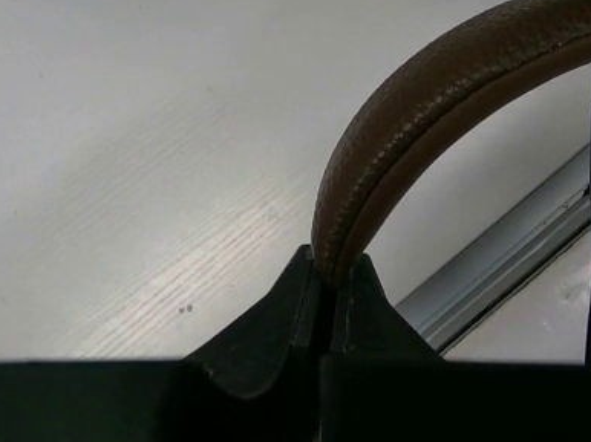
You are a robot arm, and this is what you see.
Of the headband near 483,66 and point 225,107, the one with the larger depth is point 225,107.
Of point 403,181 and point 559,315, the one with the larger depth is point 559,315.
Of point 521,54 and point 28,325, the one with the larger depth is point 28,325.
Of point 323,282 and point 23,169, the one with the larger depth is point 23,169.
